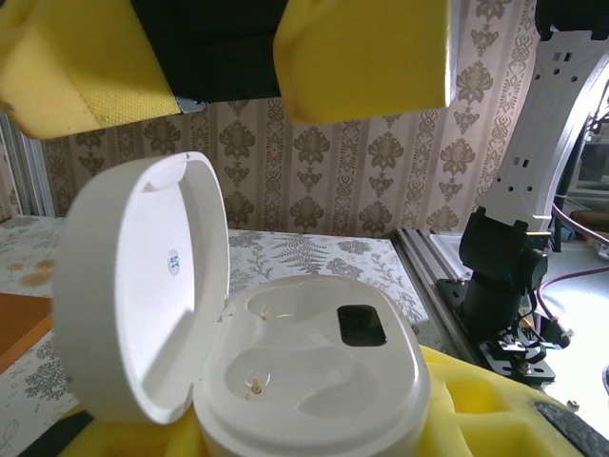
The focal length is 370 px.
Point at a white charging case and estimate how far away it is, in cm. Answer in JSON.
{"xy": [153, 342], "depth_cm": 6.4}
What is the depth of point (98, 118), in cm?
10.8
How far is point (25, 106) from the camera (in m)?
0.088
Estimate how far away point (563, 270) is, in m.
0.651
